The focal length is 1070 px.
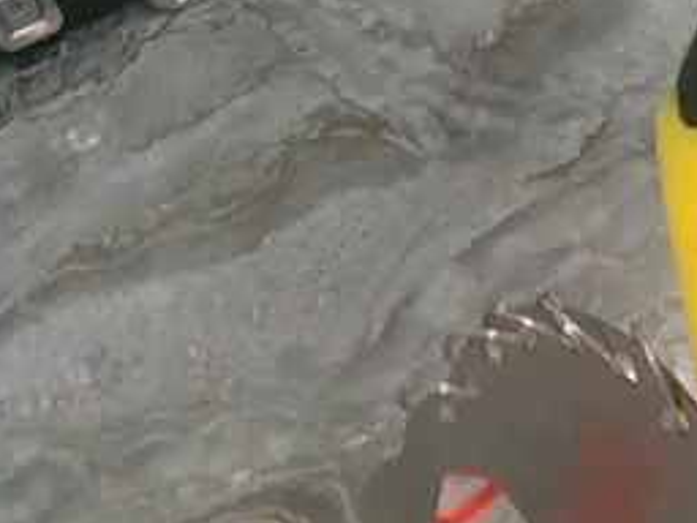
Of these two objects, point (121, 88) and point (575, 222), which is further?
point (121, 88)

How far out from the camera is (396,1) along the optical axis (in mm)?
428

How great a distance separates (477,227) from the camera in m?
0.346

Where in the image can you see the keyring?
(668, 508)

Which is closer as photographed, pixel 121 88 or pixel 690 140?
pixel 690 140

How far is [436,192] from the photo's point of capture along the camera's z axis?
1.176 ft

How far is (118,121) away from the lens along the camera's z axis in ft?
1.335

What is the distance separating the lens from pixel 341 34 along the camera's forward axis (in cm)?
42.0

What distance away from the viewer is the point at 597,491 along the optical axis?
144 mm

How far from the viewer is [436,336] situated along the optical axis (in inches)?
12.64

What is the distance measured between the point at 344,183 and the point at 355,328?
6.1 cm

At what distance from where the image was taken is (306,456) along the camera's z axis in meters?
0.303

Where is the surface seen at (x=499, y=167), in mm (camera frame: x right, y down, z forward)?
(52, -32, 361)

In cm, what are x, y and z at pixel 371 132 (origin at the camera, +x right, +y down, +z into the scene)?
(0.9, -4.6, 38.2)

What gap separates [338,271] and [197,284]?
4.6 cm

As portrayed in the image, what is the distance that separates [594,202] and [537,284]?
0.126 ft

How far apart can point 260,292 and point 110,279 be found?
51 mm

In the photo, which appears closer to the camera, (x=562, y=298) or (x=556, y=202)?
(x=562, y=298)
